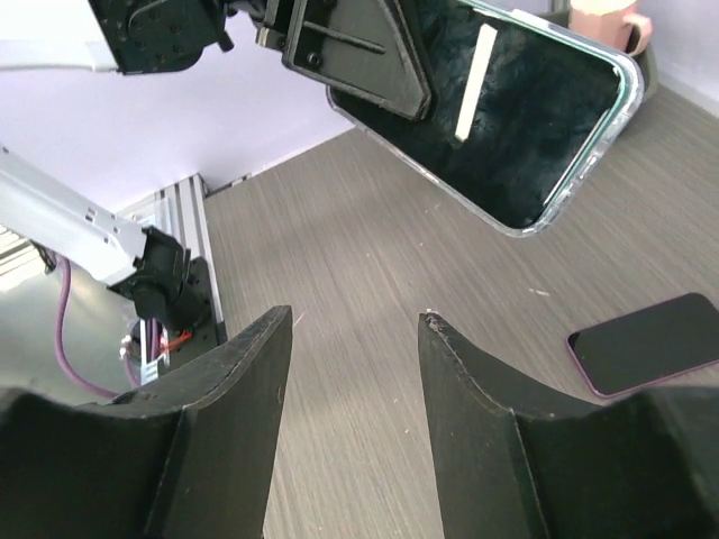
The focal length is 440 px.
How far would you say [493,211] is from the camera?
0.610ft

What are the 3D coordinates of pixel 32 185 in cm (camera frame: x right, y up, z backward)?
(-30.4, 7.7, -40.2)

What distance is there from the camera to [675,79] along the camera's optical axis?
618mm

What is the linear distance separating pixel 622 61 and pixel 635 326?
1.216 feet

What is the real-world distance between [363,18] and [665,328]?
16.30 inches

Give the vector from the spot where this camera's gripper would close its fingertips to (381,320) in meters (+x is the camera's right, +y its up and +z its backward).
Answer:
(0.027, -0.044, -0.381)

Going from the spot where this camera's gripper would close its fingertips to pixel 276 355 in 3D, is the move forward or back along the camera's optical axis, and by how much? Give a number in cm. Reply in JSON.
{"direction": "back", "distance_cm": 2.1}

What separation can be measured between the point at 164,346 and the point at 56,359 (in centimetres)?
19.7

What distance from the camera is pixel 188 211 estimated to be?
0.752 metres

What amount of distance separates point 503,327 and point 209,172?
603mm

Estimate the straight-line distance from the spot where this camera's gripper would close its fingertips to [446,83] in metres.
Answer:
0.119

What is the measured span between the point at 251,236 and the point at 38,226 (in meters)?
0.296

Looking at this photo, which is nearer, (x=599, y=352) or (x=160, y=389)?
(x=160, y=389)

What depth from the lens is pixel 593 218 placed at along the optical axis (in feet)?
1.732

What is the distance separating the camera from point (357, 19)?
8.30 inches

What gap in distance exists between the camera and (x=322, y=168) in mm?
716

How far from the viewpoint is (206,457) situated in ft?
0.233

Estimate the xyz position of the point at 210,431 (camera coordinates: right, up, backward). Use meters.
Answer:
(-0.025, -0.027, -0.073)

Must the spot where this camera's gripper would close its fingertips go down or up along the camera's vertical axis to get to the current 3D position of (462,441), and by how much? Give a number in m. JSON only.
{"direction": "down", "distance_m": 0.017}

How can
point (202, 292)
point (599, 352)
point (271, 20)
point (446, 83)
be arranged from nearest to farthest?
1. point (446, 83)
2. point (271, 20)
3. point (599, 352)
4. point (202, 292)

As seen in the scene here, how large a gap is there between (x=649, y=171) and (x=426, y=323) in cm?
55.0

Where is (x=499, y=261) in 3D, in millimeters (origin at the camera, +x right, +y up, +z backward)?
(167, 10, -531)

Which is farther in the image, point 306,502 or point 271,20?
point 306,502

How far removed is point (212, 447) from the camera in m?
0.074

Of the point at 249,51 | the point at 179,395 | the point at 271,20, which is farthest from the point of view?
the point at 249,51

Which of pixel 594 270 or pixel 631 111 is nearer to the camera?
pixel 631 111

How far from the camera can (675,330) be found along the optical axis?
0.428 m
